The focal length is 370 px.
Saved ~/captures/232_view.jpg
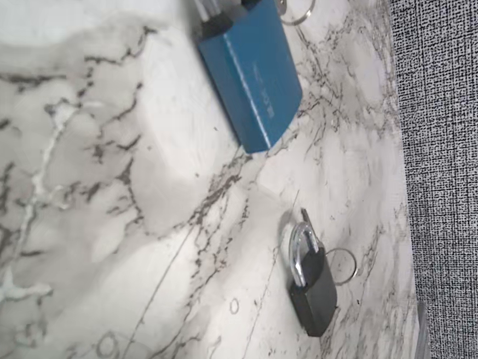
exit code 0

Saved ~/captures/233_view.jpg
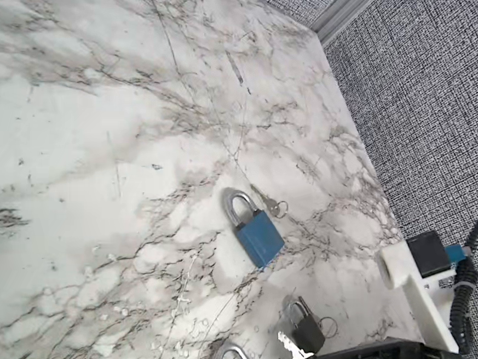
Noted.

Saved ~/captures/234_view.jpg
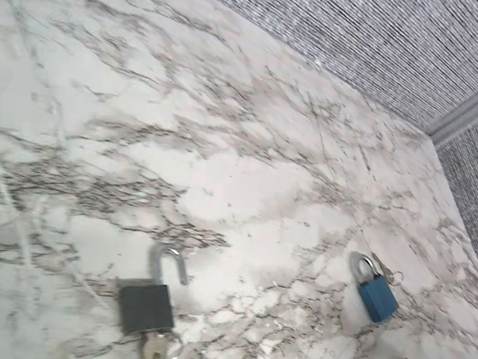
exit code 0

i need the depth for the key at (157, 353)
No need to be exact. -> 23 cm
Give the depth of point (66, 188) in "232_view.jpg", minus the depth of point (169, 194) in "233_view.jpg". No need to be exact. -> -23 cm
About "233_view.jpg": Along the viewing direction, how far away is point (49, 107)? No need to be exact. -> 28 cm
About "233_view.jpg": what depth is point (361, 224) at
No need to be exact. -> 52 cm
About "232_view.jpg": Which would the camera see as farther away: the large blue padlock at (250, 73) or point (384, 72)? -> point (384, 72)
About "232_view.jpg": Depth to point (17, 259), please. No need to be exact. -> 7 cm
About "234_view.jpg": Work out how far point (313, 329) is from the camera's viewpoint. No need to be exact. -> 32 cm
